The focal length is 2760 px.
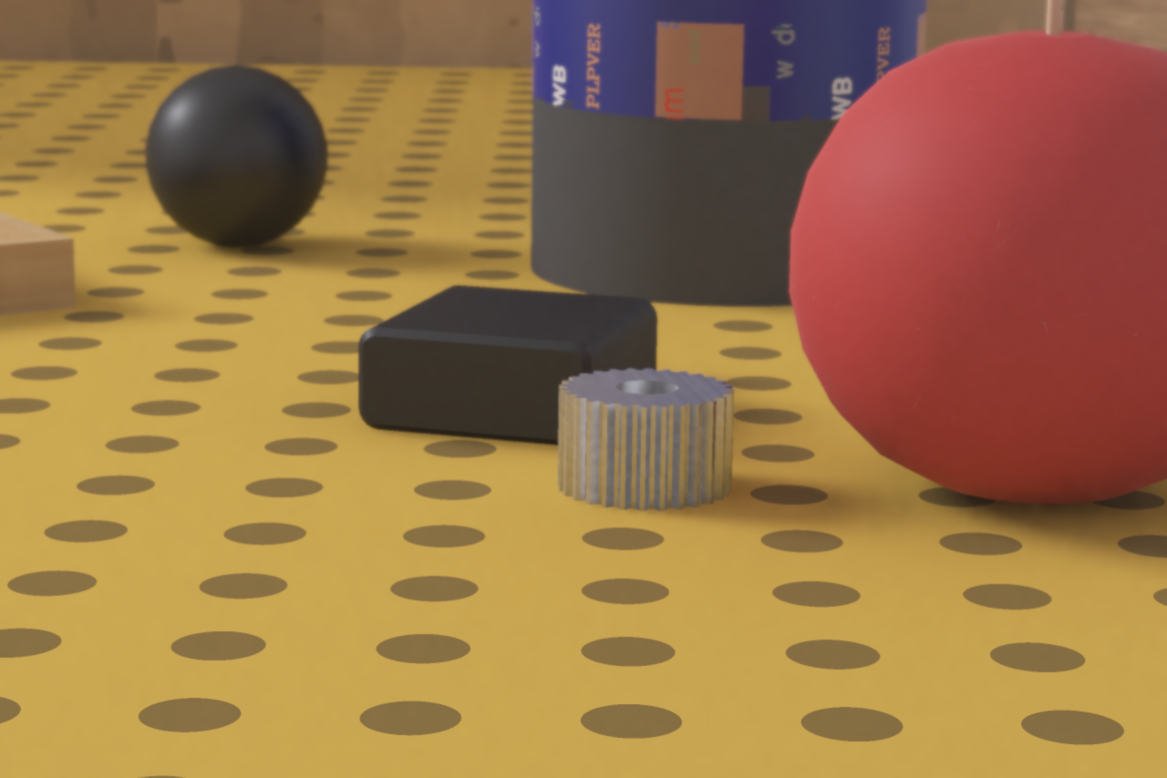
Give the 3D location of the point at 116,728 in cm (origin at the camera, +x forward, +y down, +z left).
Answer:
(33.1, 4.1, 5.6)

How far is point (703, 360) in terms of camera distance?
1.767ft

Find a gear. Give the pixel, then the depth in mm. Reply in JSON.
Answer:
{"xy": [645, 439], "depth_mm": 427}

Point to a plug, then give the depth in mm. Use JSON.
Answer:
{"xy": [495, 359], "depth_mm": 469}

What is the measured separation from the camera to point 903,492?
443 mm

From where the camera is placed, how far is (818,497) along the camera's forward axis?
1.441ft

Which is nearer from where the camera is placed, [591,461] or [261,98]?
[591,461]

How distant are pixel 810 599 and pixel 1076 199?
0.070 meters

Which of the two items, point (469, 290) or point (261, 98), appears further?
point (261, 98)

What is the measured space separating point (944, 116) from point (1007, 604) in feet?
0.247

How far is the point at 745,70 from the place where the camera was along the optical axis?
1.902ft

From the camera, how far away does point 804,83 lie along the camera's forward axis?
0.583 m

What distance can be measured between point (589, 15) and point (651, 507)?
0.616 ft

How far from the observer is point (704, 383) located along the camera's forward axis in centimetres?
44.3

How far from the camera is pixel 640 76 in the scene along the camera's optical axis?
0.585 metres

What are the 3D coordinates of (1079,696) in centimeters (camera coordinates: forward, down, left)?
(34.7, 3.9, -6.2)

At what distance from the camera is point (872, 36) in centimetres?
58.9

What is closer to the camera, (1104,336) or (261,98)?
(1104,336)

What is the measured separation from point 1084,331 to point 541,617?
91mm
